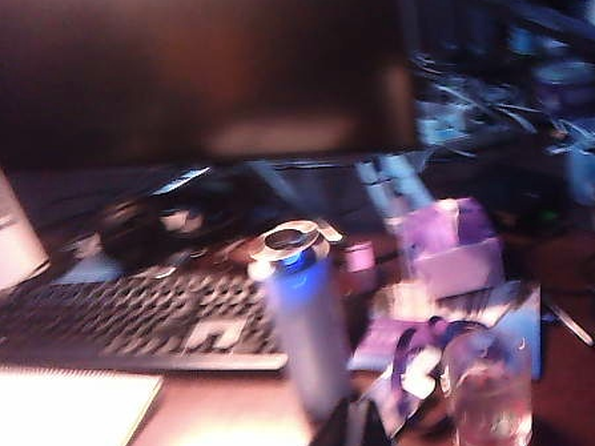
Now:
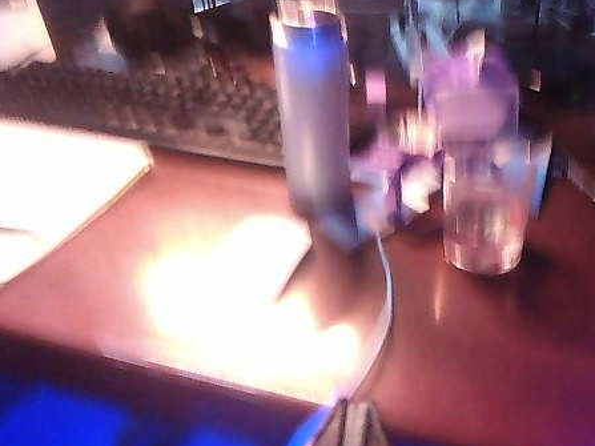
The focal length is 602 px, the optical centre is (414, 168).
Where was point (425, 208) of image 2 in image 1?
[429, 389]
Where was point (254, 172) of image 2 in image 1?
[258, 375]
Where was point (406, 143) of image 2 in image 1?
[400, 308]
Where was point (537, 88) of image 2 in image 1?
[512, 223]
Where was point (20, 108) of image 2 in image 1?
[20, 345]
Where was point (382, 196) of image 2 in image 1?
[385, 383]
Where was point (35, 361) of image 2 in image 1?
out of view
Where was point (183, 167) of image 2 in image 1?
[188, 383]
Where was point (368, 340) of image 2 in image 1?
out of view
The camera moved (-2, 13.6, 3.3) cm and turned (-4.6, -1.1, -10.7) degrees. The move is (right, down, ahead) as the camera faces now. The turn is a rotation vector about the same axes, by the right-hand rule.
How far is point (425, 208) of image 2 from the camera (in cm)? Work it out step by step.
In image 1: (429, 389)
Lens distortion: small
Without the rotation = (429, 389) rotated by (4.6, 1.1, 10.7) degrees = (404, 336)
Shift in y = 336 - 208 = 128 px
Pixels from centre = 336 - 168 = 168 px
Depth = (focal length × move down - pixels from centre × move ahead) / shift = (602 × 13.6 - 168 × 3.3) / 128 = (8187.2 - 554.4) / 128 = 7632.8 / 128 = 59.6 cm
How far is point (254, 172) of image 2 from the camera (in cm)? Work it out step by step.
In image 1: (258, 375)
Lens distortion: small
Without the rotation = (258, 375) rotated by (4.6, 1.1, 10.7) degrees = (243, 291)
Shift in y = 291 - 172 = 119 px
Pixels from centre = 291 - 168 = 123 px
Depth = (focal length × move down - pixels from centre × move ahead) / shift = (602 × 13.6 - 123 × 3.3) / 119 = (8187.2 - 405.9) / 119 = 7781.3 / 119 = 65.4 cm
